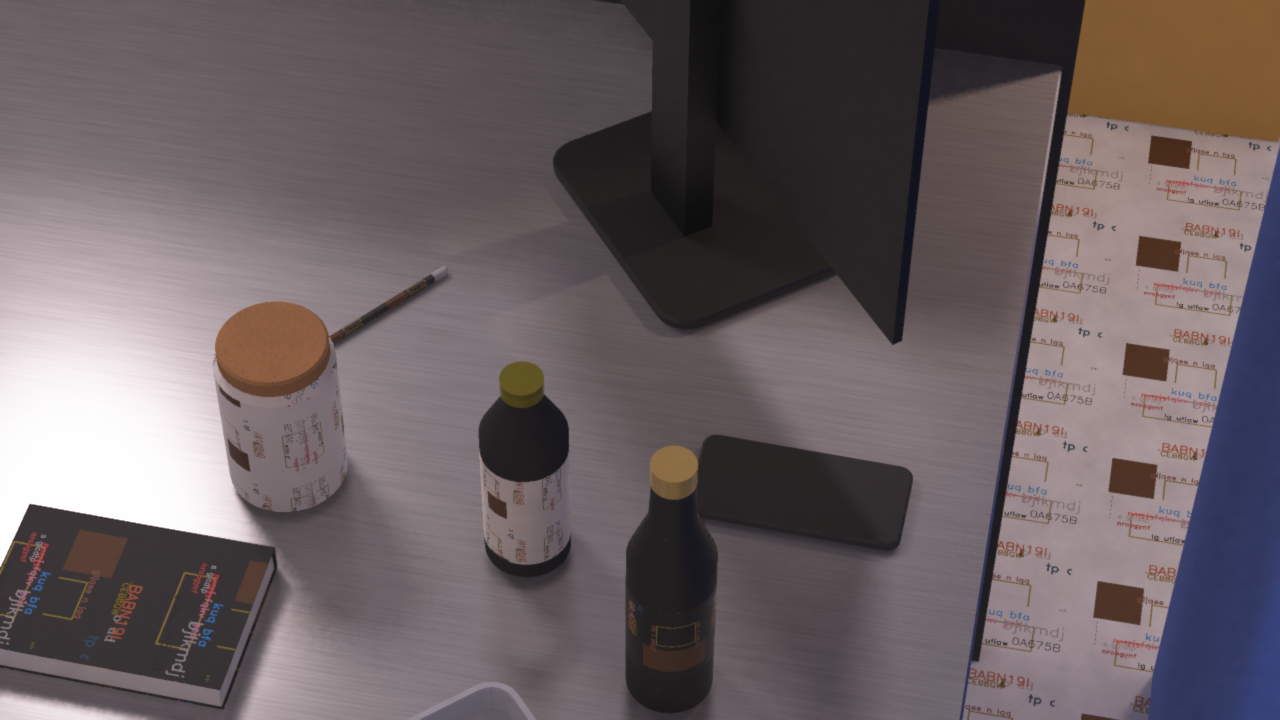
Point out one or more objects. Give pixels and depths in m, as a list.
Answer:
- jar (280, 406): 1.981 m
- monitor (799, 129): 2.034 m

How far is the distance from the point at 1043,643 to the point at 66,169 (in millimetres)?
1233

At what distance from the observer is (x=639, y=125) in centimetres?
232.5

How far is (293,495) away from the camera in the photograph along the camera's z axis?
205.4 cm

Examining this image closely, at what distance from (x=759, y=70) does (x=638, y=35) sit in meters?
0.365

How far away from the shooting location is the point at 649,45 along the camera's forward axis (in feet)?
7.880

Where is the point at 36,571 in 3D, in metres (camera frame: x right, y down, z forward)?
(-0.420, 0.147, 2.009)

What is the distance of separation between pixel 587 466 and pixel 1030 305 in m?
0.650

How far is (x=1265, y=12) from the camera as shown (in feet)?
11.107

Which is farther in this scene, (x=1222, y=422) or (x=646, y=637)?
(x=1222, y=422)

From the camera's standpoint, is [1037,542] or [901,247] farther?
[1037,542]

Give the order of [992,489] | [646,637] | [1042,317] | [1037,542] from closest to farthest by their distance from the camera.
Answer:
[646,637] → [992,489] → [1037,542] → [1042,317]

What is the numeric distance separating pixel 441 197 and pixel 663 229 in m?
0.181

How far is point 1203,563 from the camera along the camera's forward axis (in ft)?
8.391

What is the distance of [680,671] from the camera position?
1926mm

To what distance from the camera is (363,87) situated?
236.7 centimetres

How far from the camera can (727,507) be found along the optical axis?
206.9 centimetres

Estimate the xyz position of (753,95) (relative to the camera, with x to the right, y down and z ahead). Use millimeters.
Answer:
(82, -191, 2087)
